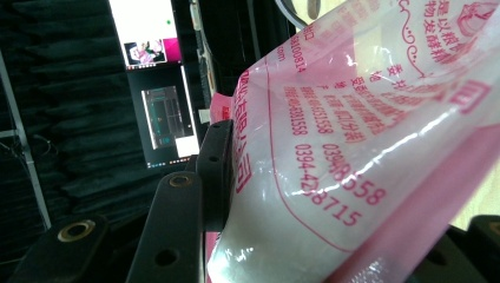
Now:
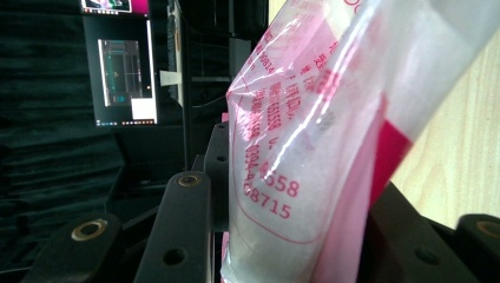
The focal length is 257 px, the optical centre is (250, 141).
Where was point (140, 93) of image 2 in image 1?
[183, 132]
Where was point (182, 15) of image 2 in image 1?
[212, 56]
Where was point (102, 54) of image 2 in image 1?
[145, 103]
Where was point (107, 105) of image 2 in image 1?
[155, 148]
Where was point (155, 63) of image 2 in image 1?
[192, 102]
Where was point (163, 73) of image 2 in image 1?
[201, 111]
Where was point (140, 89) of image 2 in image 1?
[182, 128]
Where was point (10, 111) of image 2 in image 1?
[76, 165]
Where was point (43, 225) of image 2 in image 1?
hidden
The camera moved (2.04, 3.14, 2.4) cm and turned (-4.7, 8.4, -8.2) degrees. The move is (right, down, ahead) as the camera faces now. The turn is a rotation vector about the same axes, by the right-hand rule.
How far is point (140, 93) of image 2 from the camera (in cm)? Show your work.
Match in image 1: (183, 132)
Lens distortion: small
Without the rotation = (183, 132) rotated by (4.7, -8.4, 8.2) degrees = (144, 97)
Disparity in x = 144 − 140 = 4 px, too small to triangulate
Depth ≈ 218.6 cm
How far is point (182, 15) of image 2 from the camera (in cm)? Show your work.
Match in image 1: (212, 56)
Lens distortion: small
Without the rotation = (212, 56) rotated by (4.7, -8.4, 8.2) degrees = (186, 21)
Disparity in y = 21 − 15 = 6 px, too small to triangulate
Depth ≈ 137.2 cm
